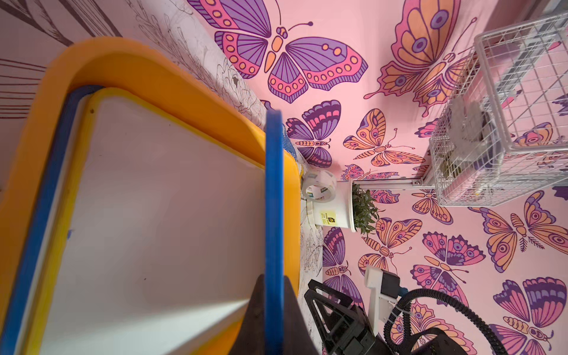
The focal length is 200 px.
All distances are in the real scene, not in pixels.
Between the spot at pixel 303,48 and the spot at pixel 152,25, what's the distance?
21.1 cm.
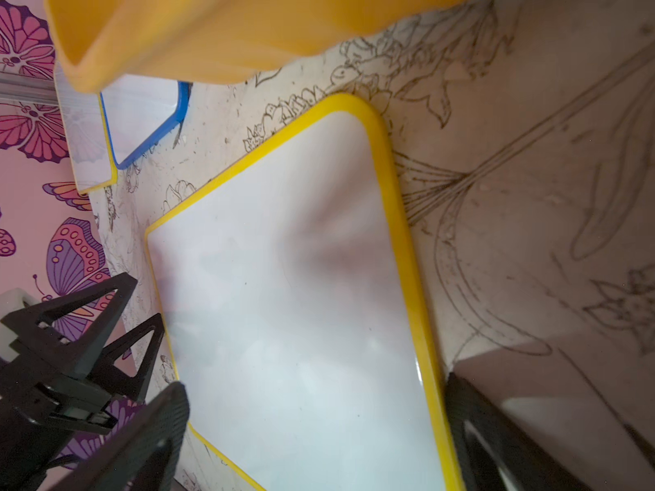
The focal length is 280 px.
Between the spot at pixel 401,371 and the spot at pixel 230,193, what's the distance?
13.4 cm.
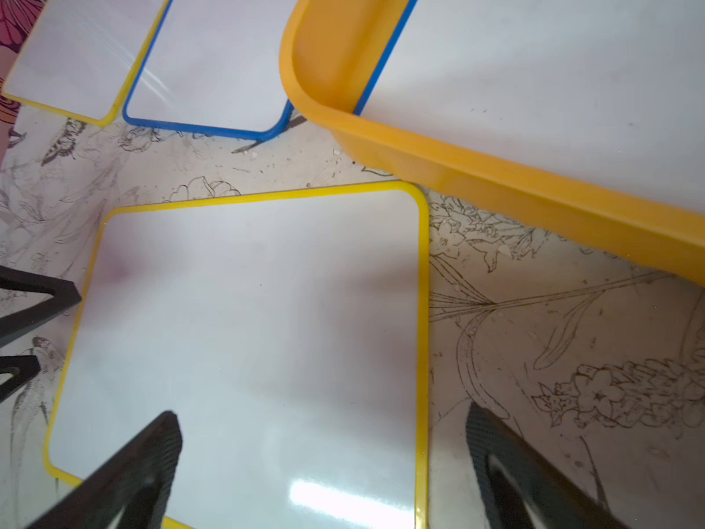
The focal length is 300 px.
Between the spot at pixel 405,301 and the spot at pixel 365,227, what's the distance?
5.1 cm.
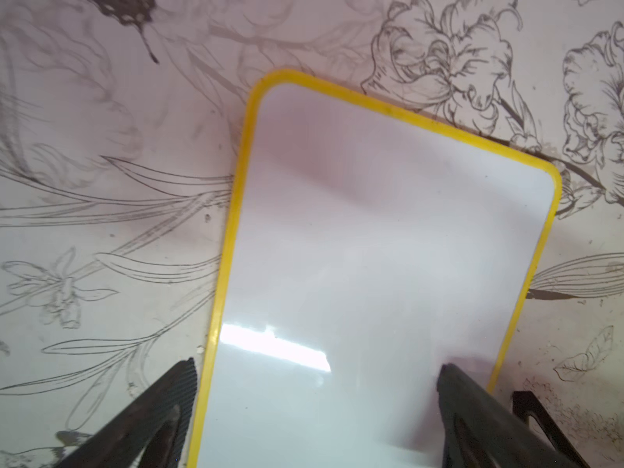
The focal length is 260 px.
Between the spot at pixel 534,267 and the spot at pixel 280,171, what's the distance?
19.6 cm.
